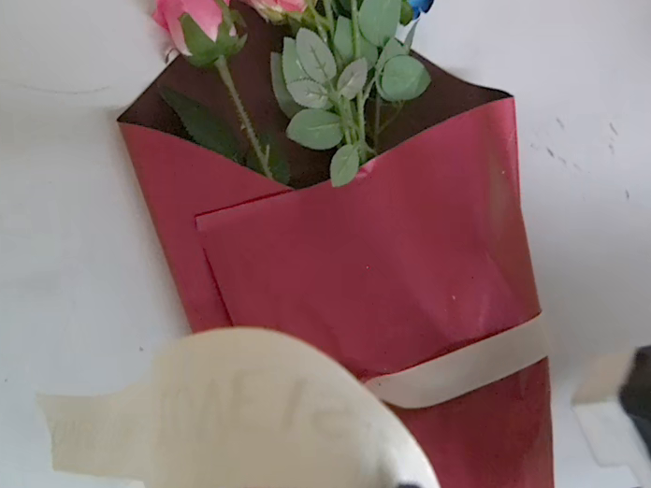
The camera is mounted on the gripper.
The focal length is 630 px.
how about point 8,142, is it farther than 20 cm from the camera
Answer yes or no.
Yes.

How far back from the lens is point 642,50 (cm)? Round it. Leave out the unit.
66

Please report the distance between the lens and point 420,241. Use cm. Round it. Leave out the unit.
42

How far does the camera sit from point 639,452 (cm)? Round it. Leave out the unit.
23

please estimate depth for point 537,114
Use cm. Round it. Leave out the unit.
56

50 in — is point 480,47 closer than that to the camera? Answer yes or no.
Yes.

